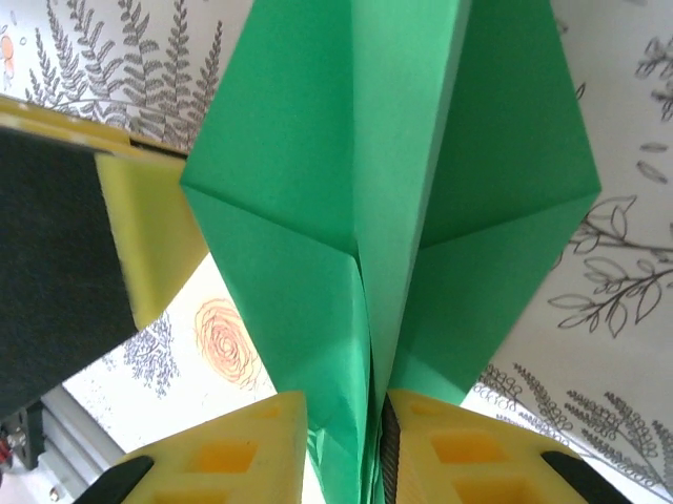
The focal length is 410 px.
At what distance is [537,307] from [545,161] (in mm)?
33

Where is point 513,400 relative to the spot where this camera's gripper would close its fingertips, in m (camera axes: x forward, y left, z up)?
(0.006, -0.041, -0.001)

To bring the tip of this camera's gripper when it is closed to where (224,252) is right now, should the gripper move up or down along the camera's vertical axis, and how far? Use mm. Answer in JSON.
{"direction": "up", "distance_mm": 35}

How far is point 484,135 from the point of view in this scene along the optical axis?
0.257ft

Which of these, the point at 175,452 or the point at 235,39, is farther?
the point at 235,39

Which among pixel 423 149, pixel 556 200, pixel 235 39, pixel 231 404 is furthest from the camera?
pixel 231 404

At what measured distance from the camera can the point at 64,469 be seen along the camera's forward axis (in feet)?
0.967

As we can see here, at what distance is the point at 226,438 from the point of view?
6.9 centimetres

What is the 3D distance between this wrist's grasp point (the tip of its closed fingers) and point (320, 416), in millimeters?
11

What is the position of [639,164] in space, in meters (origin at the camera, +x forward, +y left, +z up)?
(0.076, -0.056, 0.016)

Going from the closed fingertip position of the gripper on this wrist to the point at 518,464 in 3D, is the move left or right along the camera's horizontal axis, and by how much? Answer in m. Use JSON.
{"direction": "right", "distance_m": 0.025}

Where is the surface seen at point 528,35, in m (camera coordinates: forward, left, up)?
(0.075, -0.035, 0.040)

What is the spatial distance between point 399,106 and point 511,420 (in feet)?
0.268

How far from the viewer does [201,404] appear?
177 mm

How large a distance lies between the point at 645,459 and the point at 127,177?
0.384 feet

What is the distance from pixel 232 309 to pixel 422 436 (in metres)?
0.099

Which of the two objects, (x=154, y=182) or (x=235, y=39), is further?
(x=235, y=39)

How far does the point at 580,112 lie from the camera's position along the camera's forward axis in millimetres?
78

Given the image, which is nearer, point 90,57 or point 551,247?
point 551,247

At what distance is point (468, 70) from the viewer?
0.077m

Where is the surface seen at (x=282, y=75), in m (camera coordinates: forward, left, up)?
(0.078, 0.011, 0.034)

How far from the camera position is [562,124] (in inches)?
3.05

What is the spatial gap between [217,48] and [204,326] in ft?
0.331

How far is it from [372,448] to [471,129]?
7.0cm

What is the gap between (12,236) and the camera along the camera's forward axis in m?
0.063

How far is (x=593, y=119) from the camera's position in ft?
0.258

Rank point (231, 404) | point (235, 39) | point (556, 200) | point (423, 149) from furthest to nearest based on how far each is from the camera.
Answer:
1. point (231, 404)
2. point (235, 39)
3. point (556, 200)
4. point (423, 149)
